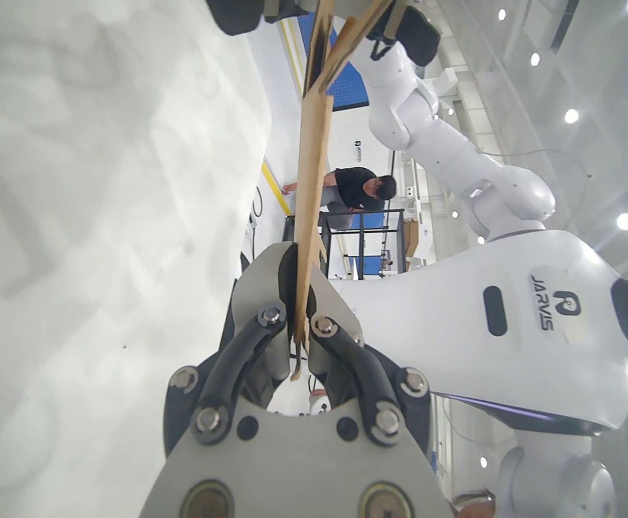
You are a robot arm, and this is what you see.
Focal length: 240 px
camera depth of the point at (61, 121)	16.2 centimetres.
the point at (84, 191) range from camera	18.3 centimetres.
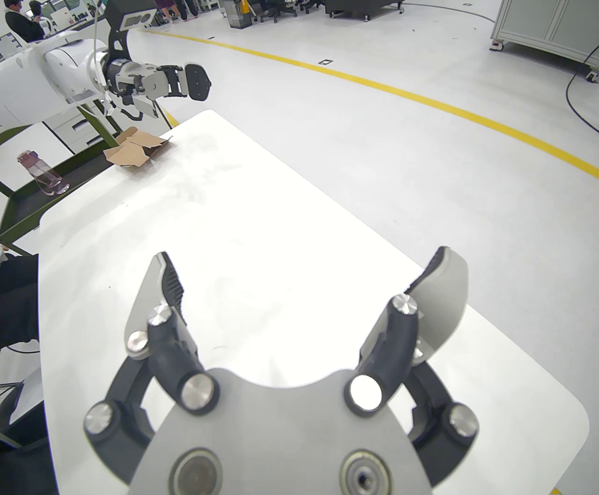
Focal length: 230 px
camera depth of the carton at pixel (135, 150)	58.6 centimetres.
the point at (291, 313) range from camera	31.9 centimetres.
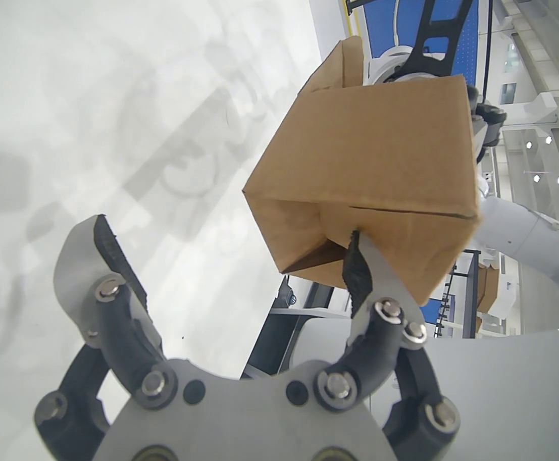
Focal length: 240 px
camera depth of the carton at pixel (378, 153)	10.4 centimetres.
the point at (194, 282) range from camera	27.2 centimetres.
